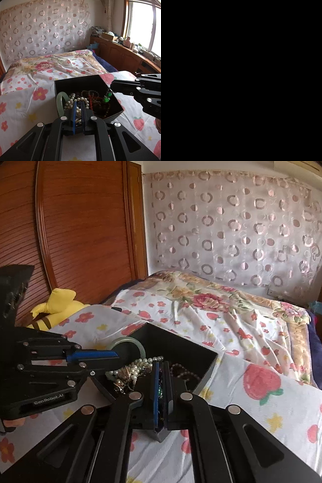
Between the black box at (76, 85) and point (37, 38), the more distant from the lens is point (37, 38).
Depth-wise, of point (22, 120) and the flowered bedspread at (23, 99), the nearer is point (22, 120).
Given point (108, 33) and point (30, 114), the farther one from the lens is point (108, 33).
